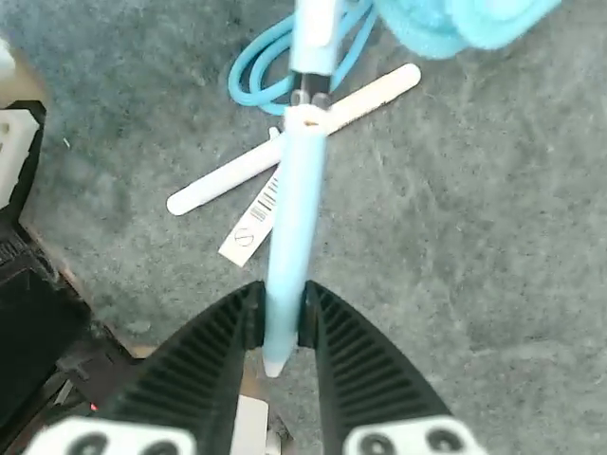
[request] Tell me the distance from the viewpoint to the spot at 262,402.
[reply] It's about 10.3 inches away.
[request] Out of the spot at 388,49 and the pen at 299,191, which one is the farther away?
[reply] I'd go with the spot at 388,49.
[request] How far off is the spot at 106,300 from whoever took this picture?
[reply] It's roughly 9.6 inches from the lens.
